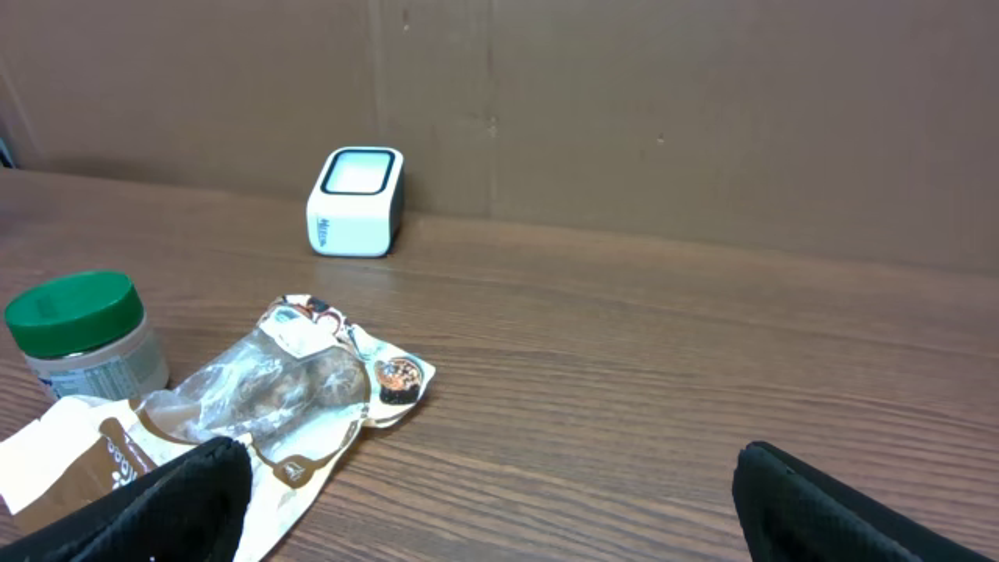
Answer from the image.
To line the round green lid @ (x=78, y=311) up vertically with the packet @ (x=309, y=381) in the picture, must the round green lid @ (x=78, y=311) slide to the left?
No

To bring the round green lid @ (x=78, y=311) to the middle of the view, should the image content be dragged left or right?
Right

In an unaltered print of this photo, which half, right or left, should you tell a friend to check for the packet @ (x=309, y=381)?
Left

